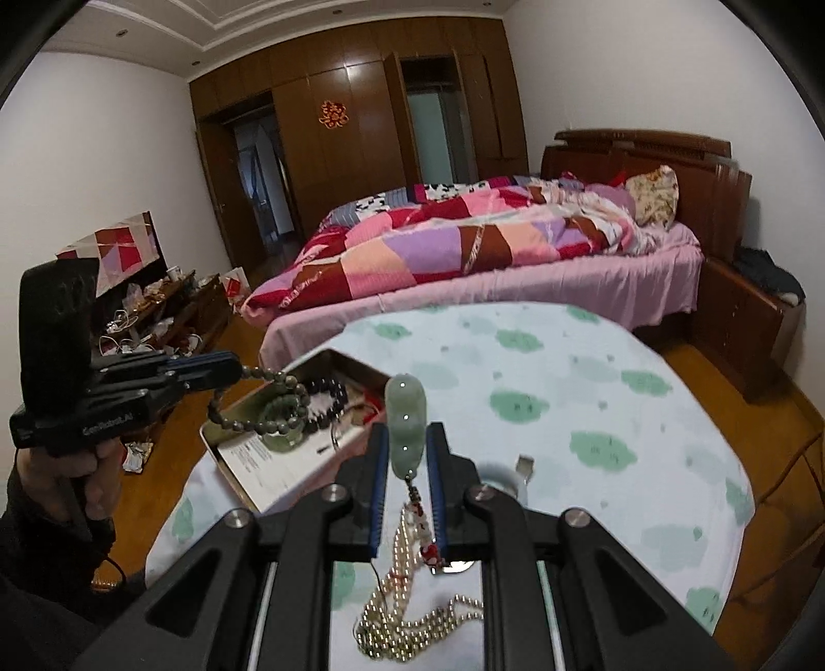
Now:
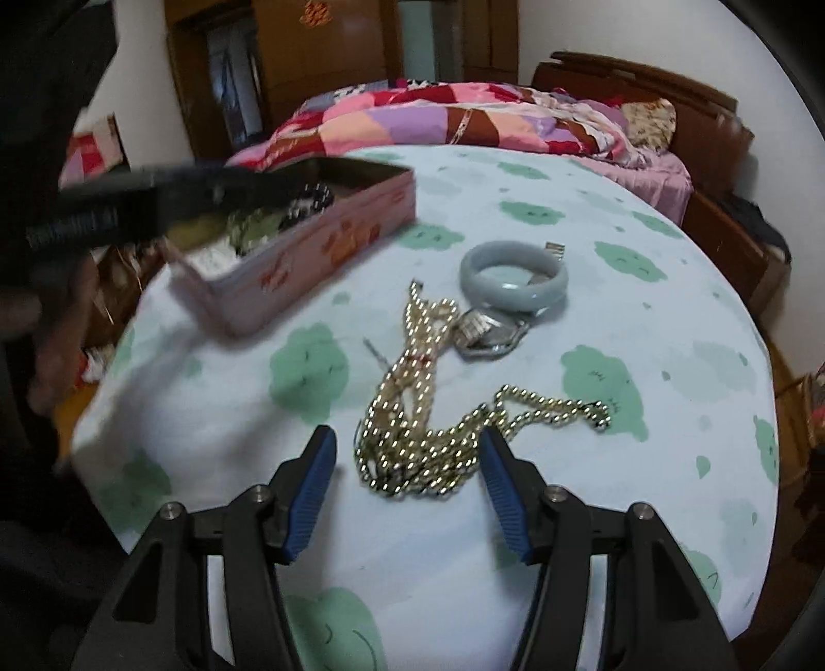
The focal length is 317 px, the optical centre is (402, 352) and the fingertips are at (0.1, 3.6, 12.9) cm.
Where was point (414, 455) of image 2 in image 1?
[388, 639]
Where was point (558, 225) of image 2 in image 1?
[540, 420]
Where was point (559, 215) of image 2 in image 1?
[543, 405]
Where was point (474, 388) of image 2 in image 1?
[437, 594]
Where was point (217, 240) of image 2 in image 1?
[249, 435]
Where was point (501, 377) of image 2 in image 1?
[456, 586]
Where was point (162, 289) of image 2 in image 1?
[210, 473]
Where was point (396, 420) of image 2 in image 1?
[381, 617]
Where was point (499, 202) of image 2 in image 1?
[490, 394]
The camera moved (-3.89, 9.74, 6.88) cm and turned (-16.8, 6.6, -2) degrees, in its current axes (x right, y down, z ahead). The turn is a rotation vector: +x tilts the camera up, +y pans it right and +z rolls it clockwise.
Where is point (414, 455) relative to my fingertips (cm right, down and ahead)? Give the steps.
Match in image 1: (388, 639)
Lens distortion: too large to triangulate
Depth by eye ≈ 12.4 cm
Right of the camera ≈ 0.5 cm
Down from the camera ≈ 4.2 cm
Offset = (right, down, depth) - fingertips = (0.5, 4.2, 12.4) - (0.1, 3.6, 12.9) = (0.4, 0.6, -0.5) cm
Would the fingertips close on that exact spot? yes
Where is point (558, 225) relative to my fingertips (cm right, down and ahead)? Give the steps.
Match in image 1: (540, 420)
Lens distortion: too large to triangulate
Depth by eye ≈ 24.7 cm
Right of the camera ≈ 14.2 cm
Down from the camera ≈ -11.5 cm
Offset = (right, down, depth) - fingertips = (14.2, -11.5, 24.7) - (0.1, 3.6, 12.9) = (14.1, -15.1, 11.8) cm
Would the fingertips close on that exact spot? no
